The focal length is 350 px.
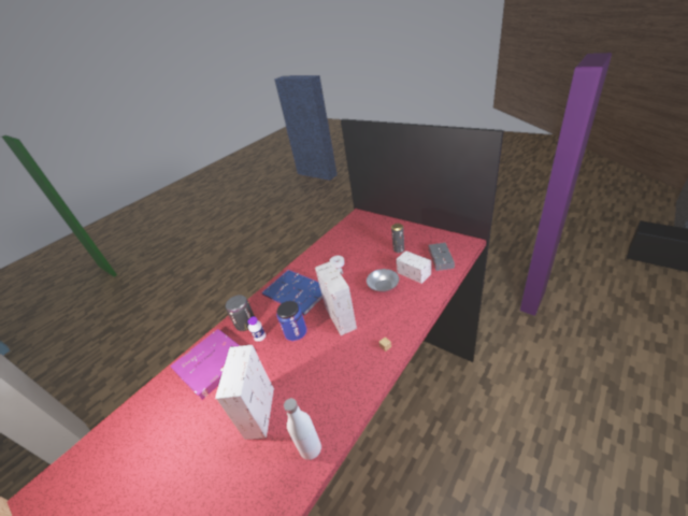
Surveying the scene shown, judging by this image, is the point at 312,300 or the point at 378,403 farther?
the point at 312,300

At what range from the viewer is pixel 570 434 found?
172.7 centimetres

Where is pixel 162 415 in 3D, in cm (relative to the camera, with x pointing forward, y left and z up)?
(111.7, 58.0, -50.4)

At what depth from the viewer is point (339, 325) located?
1231 millimetres

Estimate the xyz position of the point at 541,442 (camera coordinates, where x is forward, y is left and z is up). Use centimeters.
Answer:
(172.0, -97.3, -90.9)

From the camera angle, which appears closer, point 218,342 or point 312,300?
point 218,342

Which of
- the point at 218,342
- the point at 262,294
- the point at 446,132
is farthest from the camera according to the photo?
the point at 262,294

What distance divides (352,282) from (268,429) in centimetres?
66.0

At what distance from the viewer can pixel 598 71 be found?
143.0 centimetres

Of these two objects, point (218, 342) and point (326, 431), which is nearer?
point (326, 431)

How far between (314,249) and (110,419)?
101.5 centimetres

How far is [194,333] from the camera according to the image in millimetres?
2663

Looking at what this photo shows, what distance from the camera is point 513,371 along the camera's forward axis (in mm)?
2035

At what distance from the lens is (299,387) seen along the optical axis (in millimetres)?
1123

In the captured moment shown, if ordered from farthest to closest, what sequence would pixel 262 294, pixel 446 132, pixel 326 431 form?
1. pixel 262 294
2. pixel 446 132
3. pixel 326 431

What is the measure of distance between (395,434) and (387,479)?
8.67 inches

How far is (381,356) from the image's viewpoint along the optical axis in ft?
3.836

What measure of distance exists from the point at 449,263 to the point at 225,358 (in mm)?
937

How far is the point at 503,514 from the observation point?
4.988 ft

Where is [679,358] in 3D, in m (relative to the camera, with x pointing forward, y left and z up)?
(1.947, -1.875, -0.561)

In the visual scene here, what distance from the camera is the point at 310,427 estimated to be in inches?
34.54

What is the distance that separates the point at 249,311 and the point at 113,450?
57.6 centimetres

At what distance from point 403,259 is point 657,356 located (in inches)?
67.54
